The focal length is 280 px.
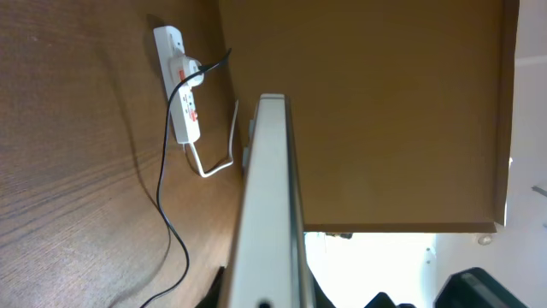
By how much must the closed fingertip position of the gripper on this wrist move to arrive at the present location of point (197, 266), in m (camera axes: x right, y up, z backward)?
(-0.151, -0.186, -0.449)

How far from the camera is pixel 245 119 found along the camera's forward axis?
89.7 centimetres

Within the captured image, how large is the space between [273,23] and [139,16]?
447mm

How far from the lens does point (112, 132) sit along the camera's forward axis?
355 mm

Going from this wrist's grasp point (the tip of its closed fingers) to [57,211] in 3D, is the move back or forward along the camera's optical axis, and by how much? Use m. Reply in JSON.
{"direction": "forward", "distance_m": 0.177}

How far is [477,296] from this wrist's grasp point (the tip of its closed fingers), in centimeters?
16.3

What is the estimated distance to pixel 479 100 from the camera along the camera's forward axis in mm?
751

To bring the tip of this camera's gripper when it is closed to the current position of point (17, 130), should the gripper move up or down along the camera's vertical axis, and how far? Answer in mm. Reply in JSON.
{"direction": "up", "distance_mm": 55}

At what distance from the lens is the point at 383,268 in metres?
2.661

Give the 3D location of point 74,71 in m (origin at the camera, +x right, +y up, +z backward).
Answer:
(-0.223, 0.093, -0.307)

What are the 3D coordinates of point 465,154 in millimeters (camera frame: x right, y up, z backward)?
(554, 1, -797)

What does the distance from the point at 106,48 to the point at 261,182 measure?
1.212 ft

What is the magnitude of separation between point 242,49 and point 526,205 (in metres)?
2.813

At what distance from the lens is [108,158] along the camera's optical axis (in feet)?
1.128

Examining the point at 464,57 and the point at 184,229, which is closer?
the point at 184,229

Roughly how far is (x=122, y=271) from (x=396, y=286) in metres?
2.944

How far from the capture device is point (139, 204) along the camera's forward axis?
39.4 centimetres

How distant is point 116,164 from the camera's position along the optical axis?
1.173 feet

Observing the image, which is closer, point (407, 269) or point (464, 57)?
point (464, 57)

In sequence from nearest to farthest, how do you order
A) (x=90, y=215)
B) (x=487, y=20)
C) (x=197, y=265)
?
(x=90, y=215)
(x=197, y=265)
(x=487, y=20)

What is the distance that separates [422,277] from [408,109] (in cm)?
246.7

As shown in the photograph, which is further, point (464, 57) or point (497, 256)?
point (497, 256)

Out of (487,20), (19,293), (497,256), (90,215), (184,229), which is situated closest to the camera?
(19,293)

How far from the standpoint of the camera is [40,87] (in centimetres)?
26.7

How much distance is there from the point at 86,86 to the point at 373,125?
71.5 centimetres

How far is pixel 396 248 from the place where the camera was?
2.582 meters

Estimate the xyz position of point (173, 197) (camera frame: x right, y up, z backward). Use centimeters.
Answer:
(-17.6, -7.4, -48.3)
